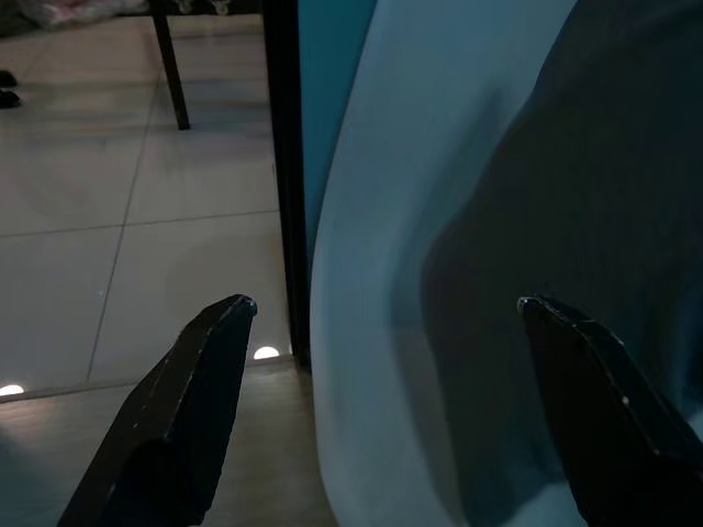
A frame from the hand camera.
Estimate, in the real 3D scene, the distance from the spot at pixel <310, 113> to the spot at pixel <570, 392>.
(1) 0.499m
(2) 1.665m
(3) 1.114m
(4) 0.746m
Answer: 1
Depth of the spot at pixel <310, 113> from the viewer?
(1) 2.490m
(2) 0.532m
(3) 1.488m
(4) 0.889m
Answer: 2
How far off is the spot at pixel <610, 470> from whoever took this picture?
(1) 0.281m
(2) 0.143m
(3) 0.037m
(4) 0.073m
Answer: 4
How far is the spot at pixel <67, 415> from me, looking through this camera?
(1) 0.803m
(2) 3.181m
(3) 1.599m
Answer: 1
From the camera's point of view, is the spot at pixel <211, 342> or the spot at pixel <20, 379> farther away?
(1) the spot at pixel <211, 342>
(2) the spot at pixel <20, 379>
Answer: 2
